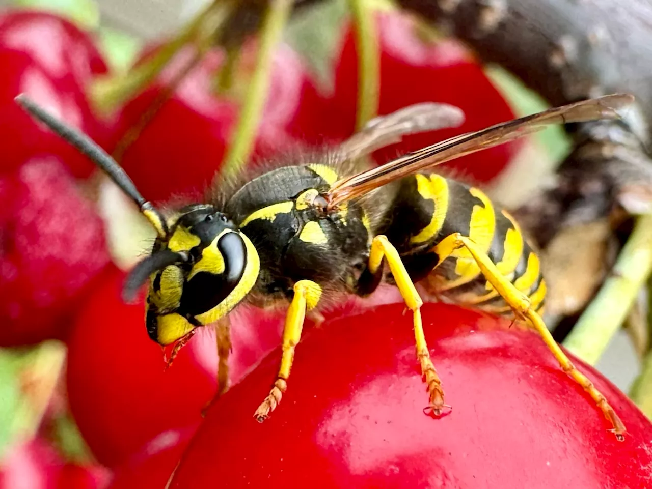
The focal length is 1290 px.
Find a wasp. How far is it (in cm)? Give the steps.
Pixel: (346, 235)
Endpoints: (154, 244), (519, 230)
Size in the image = √((519 - 154)² + (244 - 230)²) = 365 px
True size ≈ 1.3 cm
Distance from the camera = focal length · true size / size in the image = 1290 · 1.3 / 365 = 4.6 cm
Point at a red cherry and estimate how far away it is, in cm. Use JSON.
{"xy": [139, 377], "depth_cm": 5.1}
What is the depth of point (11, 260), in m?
0.054
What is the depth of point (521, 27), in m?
0.056
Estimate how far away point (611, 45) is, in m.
0.056
